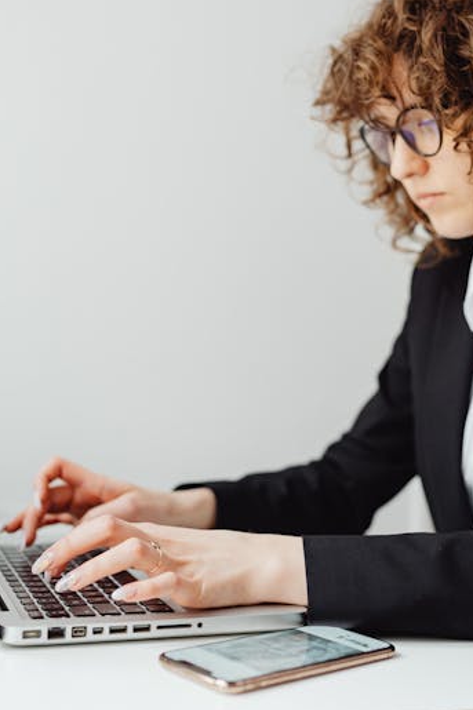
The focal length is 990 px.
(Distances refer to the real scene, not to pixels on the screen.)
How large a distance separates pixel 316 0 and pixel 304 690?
5.15ft

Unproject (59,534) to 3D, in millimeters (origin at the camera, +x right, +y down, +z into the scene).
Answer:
(-270, 274, 1525)

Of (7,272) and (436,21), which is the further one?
(7,272)

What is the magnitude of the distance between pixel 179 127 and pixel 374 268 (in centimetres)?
50

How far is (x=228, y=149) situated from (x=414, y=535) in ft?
3.79

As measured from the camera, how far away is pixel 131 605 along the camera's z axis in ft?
2.79

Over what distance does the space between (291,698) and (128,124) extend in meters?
1.34

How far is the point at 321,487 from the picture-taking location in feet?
4.59

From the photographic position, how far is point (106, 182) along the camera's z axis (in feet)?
5.90

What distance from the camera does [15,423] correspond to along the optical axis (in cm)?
176

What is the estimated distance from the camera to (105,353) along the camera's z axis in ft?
5.94

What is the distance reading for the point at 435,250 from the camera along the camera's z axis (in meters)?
1.46

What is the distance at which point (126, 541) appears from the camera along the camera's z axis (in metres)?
0.82

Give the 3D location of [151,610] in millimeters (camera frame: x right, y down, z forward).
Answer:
(-72, 215, 842)

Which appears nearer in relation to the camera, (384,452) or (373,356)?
(384,452)

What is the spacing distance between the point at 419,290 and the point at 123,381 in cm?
63

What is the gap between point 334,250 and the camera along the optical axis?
1980 millimetres

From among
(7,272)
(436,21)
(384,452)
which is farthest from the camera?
(7,272)

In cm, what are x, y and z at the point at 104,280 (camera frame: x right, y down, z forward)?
(-24, -14, 181)

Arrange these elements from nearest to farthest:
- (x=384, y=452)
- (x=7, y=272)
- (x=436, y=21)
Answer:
(x=436, y=21), (x=384, y=452), (x=7, y=272)

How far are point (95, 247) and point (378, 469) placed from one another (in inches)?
26.7

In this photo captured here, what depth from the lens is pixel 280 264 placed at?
6.35ft

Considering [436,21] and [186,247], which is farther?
[186,247]
